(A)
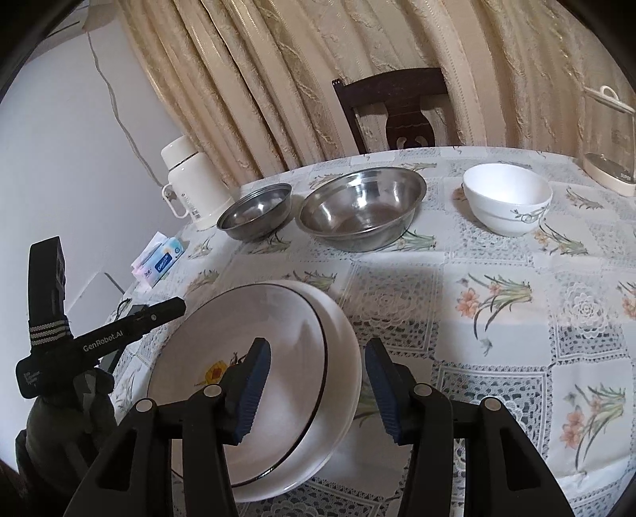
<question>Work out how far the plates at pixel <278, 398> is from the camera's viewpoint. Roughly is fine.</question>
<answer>6 in</answer>
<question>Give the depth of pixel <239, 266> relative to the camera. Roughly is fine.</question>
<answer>14 in</answer>
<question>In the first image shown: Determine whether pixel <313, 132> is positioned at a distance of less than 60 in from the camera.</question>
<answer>yes</answer>
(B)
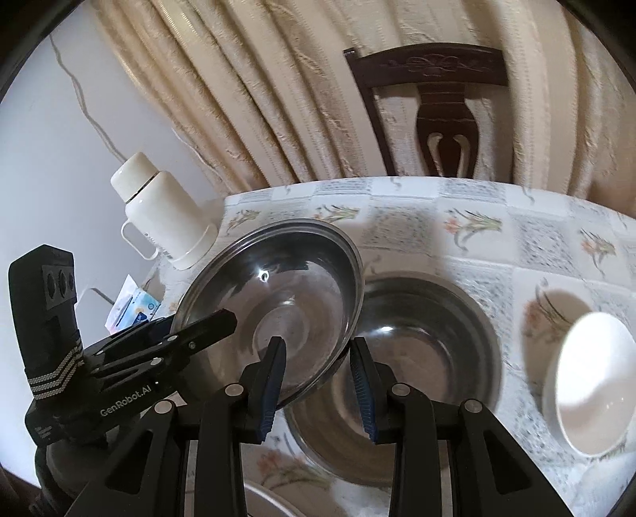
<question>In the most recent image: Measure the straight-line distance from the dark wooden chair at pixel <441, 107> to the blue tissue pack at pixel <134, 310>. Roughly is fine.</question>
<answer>30 in</answer>
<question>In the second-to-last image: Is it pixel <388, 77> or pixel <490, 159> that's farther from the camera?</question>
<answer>pixel <388, 77></answer>
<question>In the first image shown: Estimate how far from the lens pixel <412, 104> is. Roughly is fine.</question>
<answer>22 in</answer>
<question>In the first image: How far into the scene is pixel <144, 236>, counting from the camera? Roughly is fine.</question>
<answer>36 in</answer>
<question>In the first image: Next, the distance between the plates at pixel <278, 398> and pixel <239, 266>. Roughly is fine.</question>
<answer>10 in</answer>
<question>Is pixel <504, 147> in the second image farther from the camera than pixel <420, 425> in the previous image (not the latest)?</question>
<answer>yes</answer>
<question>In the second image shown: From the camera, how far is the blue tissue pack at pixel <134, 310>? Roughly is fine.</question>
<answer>14 in</answer>
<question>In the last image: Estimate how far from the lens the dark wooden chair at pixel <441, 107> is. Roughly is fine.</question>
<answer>16 in</answer>
